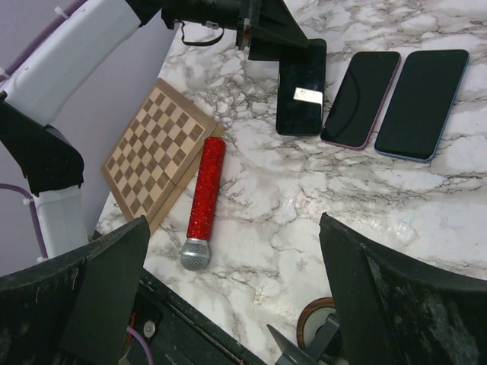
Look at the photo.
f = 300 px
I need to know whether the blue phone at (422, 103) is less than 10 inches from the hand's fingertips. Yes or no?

No.

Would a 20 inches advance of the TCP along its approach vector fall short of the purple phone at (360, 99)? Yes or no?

No.

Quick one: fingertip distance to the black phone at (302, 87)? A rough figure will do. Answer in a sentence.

From the end effector fingertips to the black phone at (302, 87) it is 14 inches.

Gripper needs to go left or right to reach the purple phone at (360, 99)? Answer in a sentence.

Horizontally, the purple phone at (360, 99) is offset from the gripper to the right.

